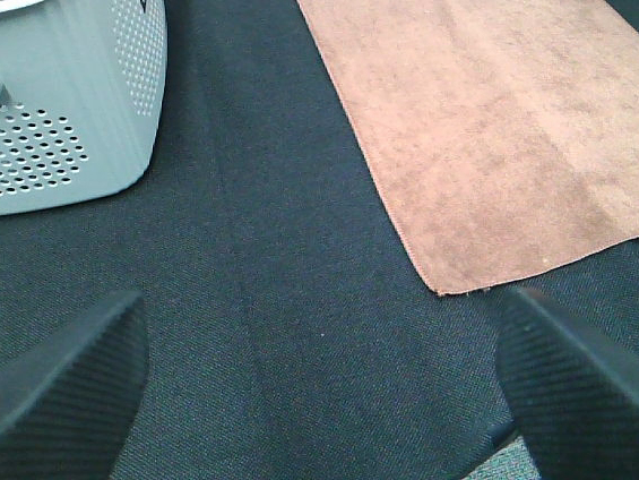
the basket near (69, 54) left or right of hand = left
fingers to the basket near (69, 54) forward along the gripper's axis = 24.9 cm
